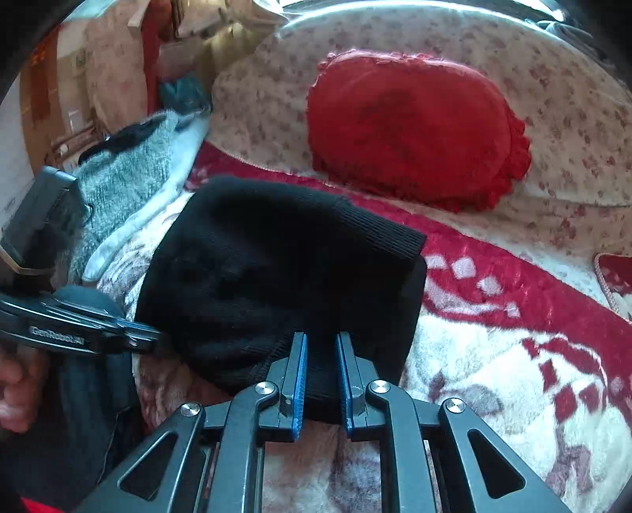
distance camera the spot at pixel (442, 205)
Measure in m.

It's roughly 0.365 meters from the lens.

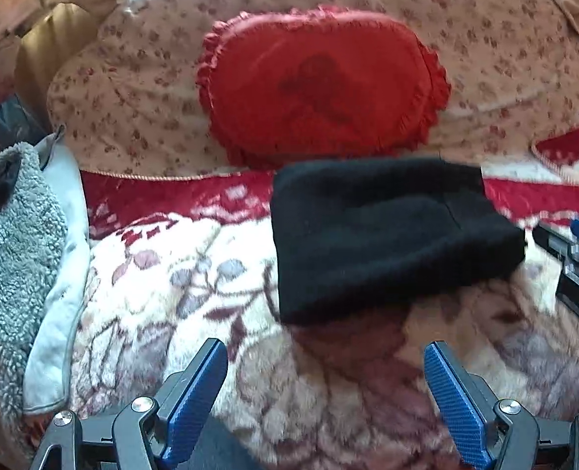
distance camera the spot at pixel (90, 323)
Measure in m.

It's roughly 0.265 meters from the lens.

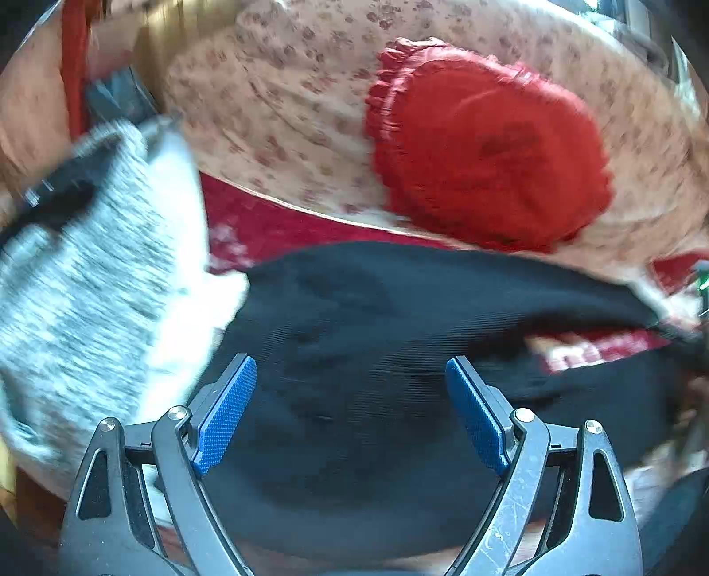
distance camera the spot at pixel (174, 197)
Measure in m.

It's roughly 0.278 meters from the lens.

